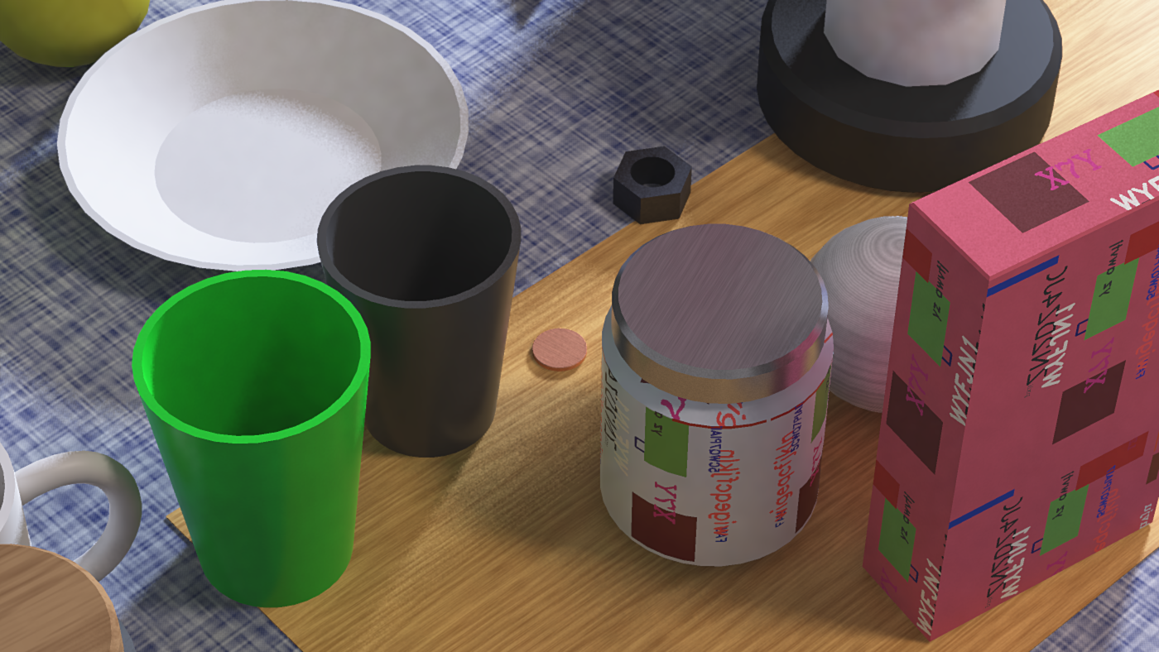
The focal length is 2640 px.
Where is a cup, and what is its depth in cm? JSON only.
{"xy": [425, 260], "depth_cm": 89.1}
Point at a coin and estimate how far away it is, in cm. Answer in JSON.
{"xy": [560, 349], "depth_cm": 92.4}
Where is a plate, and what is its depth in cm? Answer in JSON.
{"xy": [252, 127], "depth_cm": 100.1}
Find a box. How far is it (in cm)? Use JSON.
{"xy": [1021, 373], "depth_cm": 76.2}
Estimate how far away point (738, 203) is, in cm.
97.8
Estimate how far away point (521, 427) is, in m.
0.901
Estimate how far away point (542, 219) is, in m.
0.973
